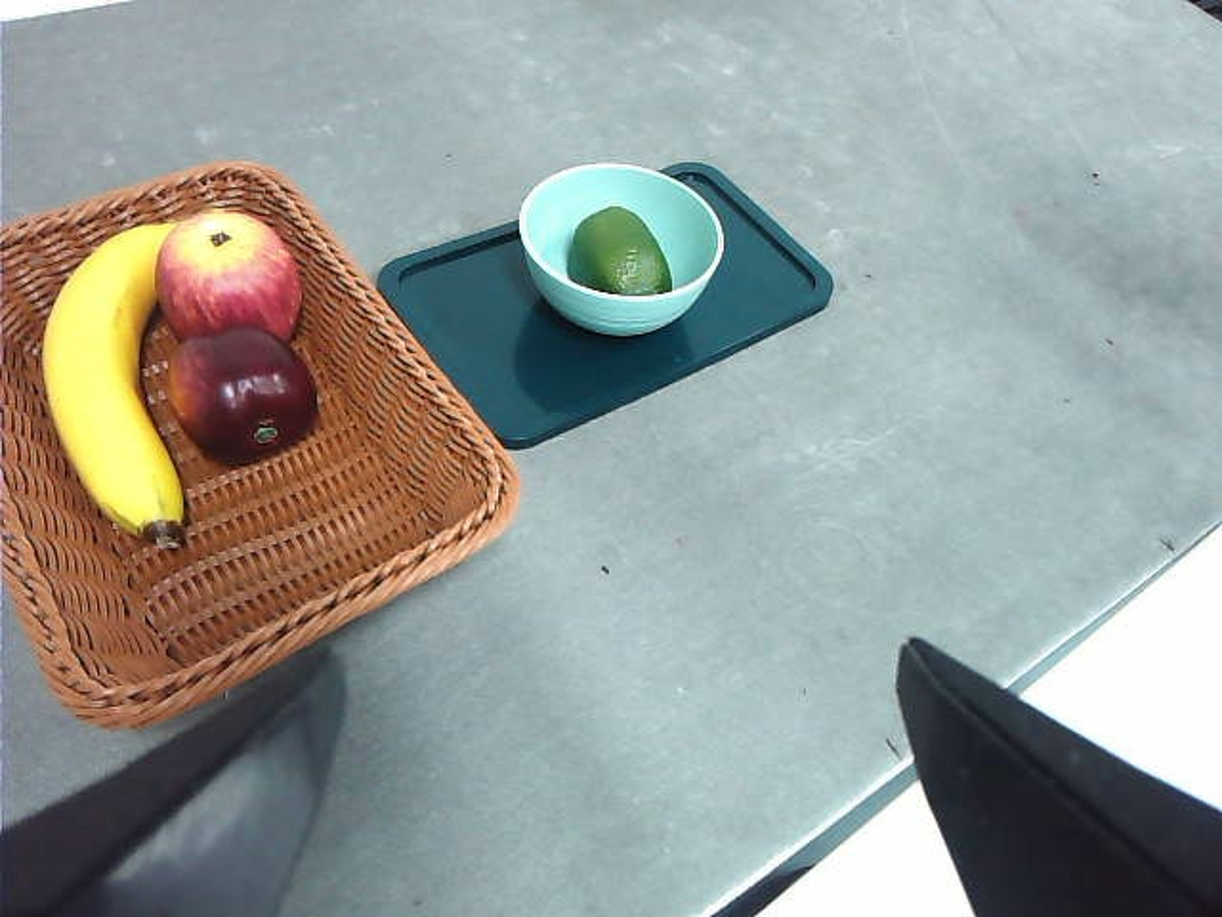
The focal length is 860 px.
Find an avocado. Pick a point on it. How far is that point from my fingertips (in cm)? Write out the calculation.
Where the fingertips would meet: pixel (632, 667), depth ~ 12.3 cm
Avocado: pixel (621, 251), depth ~ 50.0 cm
Ahead = object depth - fingertip depth = 50.0 - 12.3 = 37.7 cm
Right of the fingertips ~ -0.3 cm
Down from the fingertips ~ -15.0 cm
Straight-line distance = sqrt(ahead**2 + right**2 + down**2) = sqrt(37.7**2 + (-0.3)**2 + (-15.0)**2) = 40.6 cm
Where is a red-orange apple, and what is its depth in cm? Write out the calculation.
Position in the image: (226, 274)
Edges: (228, 330), (230, 213)
Apparent size = sqrt((230 - 228)**2 + (330 - 213)**2) = 117 px
Physical size ~ 6.1 cm
Distance from the camera = focal length * physical size / apparent size = 860 * 6.1 / 117 = 44.8 cm
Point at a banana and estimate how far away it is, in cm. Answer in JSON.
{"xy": [96, 373], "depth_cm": 40.7}
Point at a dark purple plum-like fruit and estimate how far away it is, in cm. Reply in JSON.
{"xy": [241, 392], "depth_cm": 40.0}
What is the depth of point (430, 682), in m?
0.39
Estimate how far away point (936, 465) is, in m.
0.50
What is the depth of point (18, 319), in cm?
45.1
